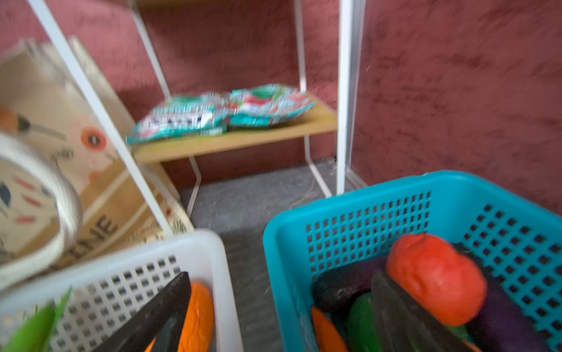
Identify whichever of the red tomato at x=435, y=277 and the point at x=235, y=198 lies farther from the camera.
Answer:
The point at x=235, y=198.
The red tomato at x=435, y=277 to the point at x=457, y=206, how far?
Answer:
127 mm.
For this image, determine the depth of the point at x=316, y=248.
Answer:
236 mm.
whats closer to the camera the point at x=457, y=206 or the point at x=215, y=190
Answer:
The point at x=457, y=206.
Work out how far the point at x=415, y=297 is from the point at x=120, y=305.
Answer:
280 mm.
